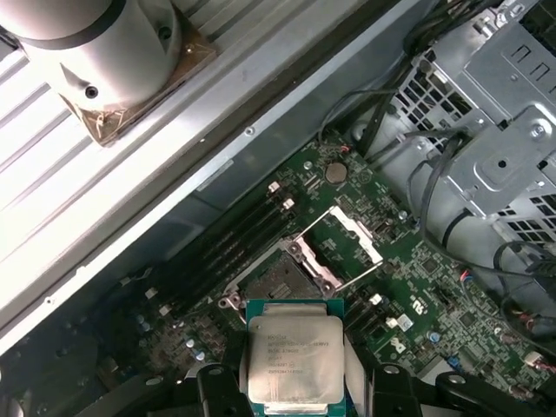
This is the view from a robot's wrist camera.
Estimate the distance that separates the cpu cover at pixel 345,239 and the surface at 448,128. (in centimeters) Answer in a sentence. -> The cpu cover at pixel 345,239 and the surface at 448,128 are 13.2 centimeters apart.
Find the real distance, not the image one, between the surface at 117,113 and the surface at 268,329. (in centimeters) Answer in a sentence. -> Going straight from the surface at 117,113 to the surface at 268,329 covers 30.4 centimeters.
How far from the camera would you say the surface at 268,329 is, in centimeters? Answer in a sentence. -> The distance between the lens and the surface at 268,329 is 15.4 centimeters.
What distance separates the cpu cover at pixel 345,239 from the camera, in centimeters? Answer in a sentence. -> In this image, the depth of the cpu cover at pixel 345,239 is roughly 32.4 centimeters.
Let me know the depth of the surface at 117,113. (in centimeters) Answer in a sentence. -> From where the picture was taken, the surface at 117,113 is about 35.8 centimeters away.
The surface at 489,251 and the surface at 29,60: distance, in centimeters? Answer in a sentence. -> The 3D distance between the surface at 489,251 and the surface at 29,60 comes to 53.0 centimeters.
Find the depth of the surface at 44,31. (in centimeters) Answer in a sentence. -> Judging by eye, the surface at 44,31 is 25.9 centimeters from the camera.
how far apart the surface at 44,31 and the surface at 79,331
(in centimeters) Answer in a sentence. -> Between the surface at 44,31 and the surface at 79,331, the distance is 23.1 centimeters.
